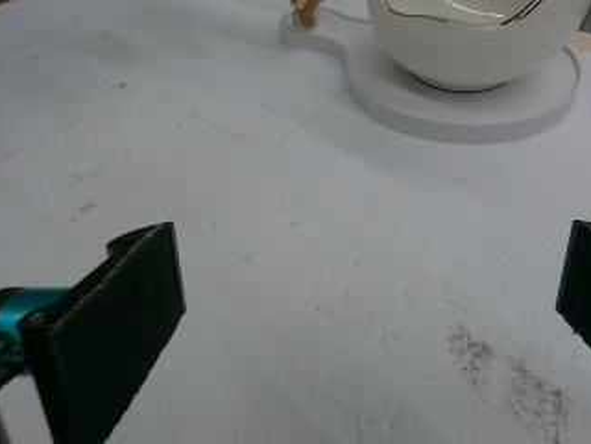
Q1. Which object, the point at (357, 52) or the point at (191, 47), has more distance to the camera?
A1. the point at (191, 47)

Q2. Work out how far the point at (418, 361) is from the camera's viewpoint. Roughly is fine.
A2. 162 millimetres

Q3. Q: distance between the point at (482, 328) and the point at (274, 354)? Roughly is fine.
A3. 90 millimetres

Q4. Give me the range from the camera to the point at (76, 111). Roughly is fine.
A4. 326 millimetres

